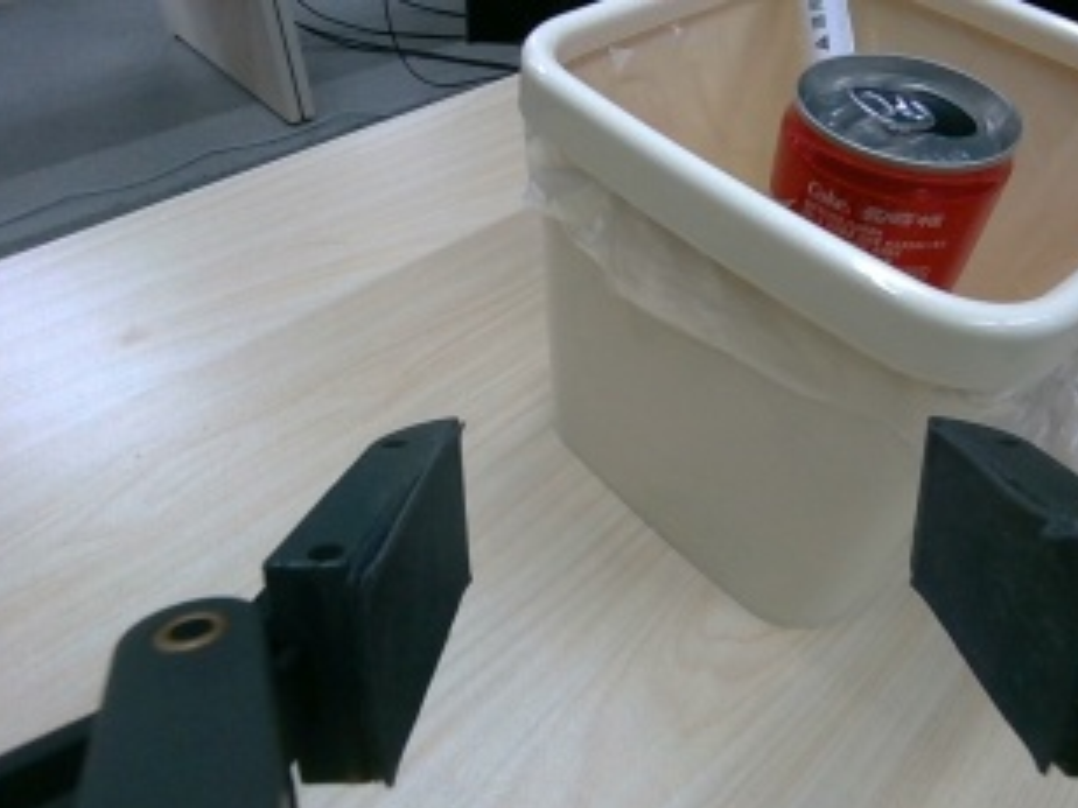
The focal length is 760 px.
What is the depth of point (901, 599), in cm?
27.0
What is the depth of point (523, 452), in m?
0.295
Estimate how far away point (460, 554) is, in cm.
9.9
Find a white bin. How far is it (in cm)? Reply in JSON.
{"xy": [757, 358], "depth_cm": 18.0}
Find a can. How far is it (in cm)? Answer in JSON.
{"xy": [901, 131], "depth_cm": 17.5}
